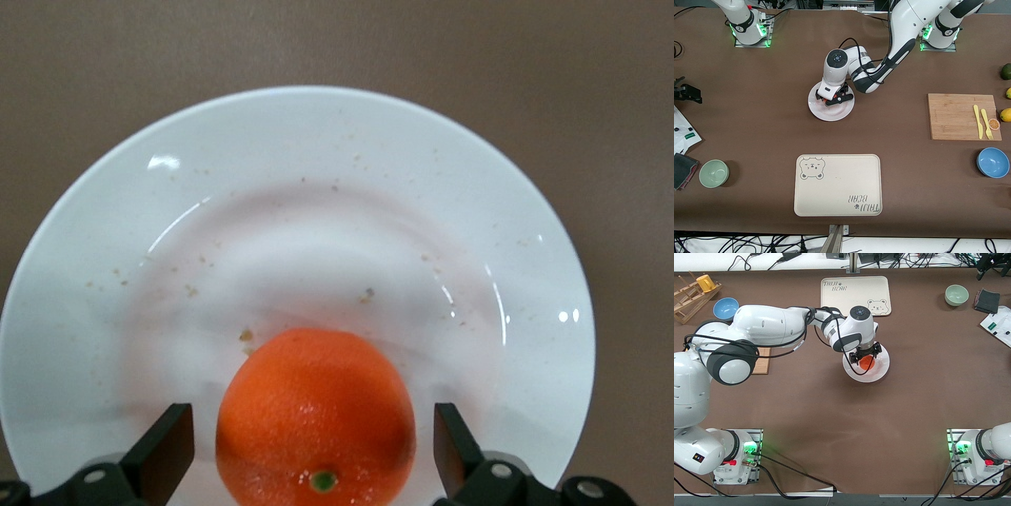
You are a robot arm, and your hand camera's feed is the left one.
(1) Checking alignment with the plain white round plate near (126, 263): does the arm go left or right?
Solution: Left
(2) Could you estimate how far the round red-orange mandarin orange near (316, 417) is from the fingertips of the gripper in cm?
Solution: Roughly 4.2 cm
